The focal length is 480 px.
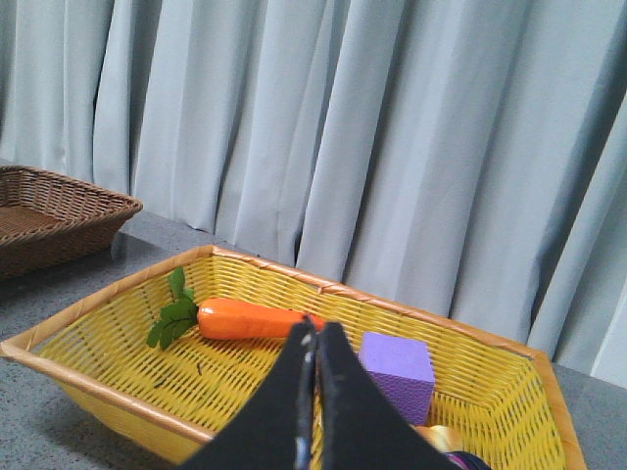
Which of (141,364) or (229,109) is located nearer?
(141,364)

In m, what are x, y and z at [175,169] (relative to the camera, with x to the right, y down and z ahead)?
(-0.234, -0.091, 0.796)

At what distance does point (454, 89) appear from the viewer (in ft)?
1.990

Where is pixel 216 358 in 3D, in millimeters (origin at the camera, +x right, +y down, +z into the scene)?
(-97, 128, 459)

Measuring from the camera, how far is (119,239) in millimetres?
707

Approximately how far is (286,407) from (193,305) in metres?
0.418

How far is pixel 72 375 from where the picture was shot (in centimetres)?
30.7

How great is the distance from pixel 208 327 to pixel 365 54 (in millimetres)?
407

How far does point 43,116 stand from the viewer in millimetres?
908

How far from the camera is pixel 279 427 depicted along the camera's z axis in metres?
0.071

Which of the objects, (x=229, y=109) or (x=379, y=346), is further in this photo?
(x=229, y=109)

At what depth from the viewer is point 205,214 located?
0.807 m

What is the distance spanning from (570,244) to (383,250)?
0.240 metres

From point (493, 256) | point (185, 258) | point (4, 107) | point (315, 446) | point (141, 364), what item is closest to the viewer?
point (315, 446)

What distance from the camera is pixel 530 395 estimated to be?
0.427 meters

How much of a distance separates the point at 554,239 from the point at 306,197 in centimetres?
33.9

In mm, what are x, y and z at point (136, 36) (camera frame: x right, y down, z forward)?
(-296, -308, 792)

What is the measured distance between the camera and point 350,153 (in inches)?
26.63

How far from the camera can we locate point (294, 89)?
682 mm

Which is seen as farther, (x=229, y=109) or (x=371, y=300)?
(x=229, y=109)

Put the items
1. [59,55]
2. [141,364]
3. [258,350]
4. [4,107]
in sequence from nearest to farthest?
[141,364] → [258,350] → [59,55] → [4,107]

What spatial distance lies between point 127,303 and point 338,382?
39.5 cm

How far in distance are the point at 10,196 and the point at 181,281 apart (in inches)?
14.87
